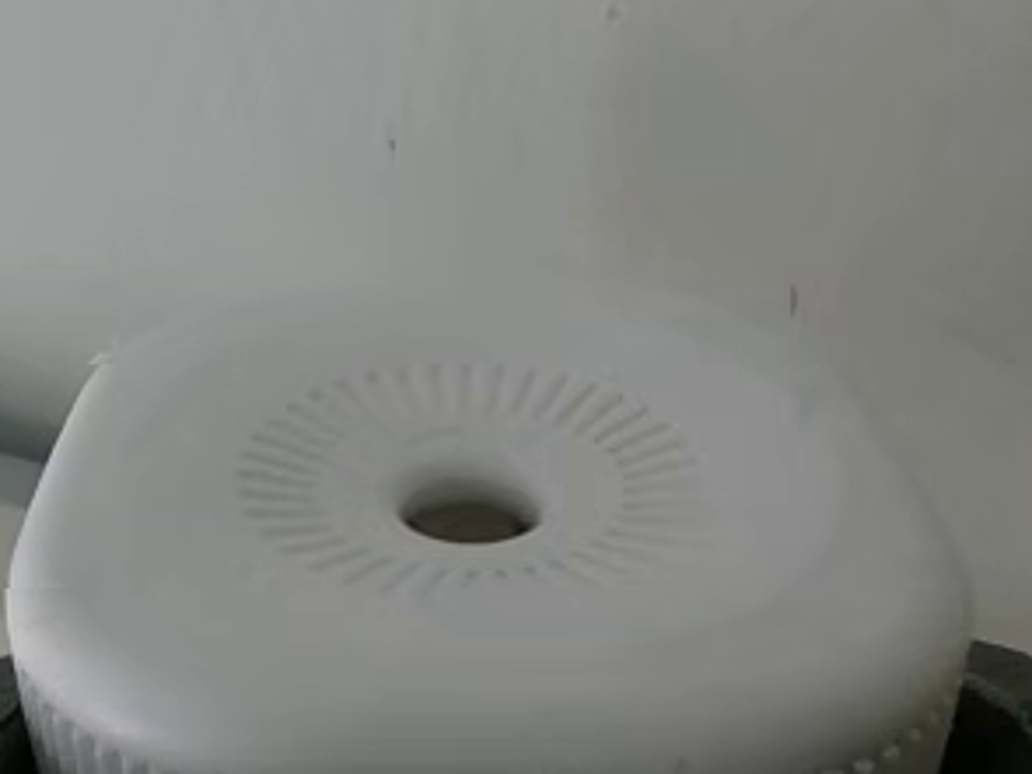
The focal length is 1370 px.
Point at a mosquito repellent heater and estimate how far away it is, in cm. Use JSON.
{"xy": [484, 747], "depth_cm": 6.8}
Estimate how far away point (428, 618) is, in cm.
7.4
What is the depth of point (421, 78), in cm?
17.7
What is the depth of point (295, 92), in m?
0.180
